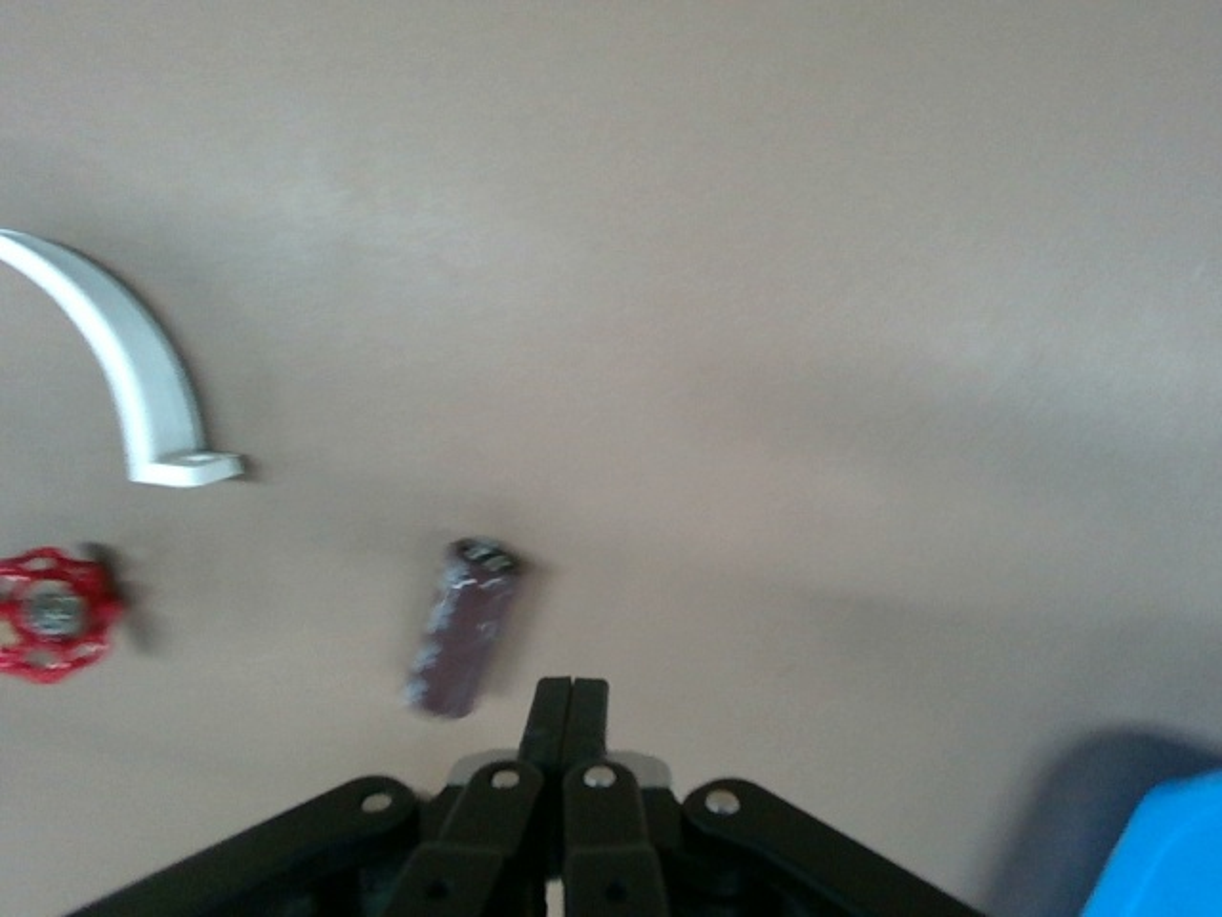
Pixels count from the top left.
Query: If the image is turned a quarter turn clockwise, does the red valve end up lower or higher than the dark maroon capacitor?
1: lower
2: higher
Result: 2
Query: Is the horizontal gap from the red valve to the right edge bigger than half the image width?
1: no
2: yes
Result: 2
